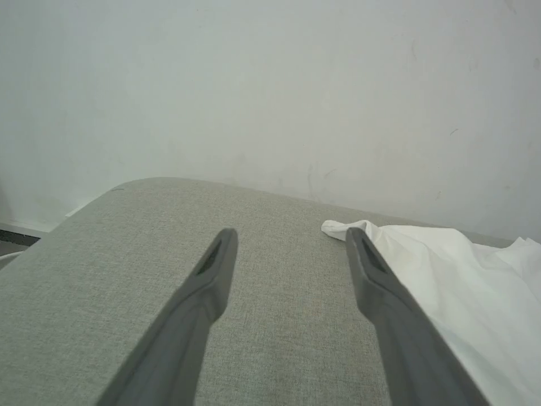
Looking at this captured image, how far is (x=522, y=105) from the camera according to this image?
1.360 ft

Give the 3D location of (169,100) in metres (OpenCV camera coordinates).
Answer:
(-0.185, -0.190, 0.526)

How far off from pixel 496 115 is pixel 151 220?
563 millimetres

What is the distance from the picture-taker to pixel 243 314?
230 millimetres

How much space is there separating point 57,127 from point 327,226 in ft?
1.953

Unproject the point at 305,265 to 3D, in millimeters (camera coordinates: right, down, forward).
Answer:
(35, 64, 283)

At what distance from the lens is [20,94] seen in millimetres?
569

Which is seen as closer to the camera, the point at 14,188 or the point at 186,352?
the point at 186,352

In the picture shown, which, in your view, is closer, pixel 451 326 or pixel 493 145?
pixel 451 326

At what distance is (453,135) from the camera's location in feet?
1.521

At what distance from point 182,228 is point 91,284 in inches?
3.99

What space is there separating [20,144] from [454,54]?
0.875 metres

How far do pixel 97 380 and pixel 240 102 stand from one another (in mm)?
437

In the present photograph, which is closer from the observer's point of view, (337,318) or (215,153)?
(337,318)

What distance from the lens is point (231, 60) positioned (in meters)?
0.467

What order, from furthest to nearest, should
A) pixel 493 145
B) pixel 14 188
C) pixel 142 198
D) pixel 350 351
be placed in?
pixel 14 188 → pixel 493 145 → pixel 142 198 → pixel 350 351

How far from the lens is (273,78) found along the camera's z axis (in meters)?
0.470

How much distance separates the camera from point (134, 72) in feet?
1.666

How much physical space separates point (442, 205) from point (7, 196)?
3.387 feet

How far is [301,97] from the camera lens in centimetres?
47.9

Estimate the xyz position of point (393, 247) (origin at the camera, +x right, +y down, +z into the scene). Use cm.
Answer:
(13.0, 4.8, 28.6)

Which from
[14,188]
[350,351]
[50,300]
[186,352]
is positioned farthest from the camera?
[14,188]

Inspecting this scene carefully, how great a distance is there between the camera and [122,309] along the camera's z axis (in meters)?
0.232
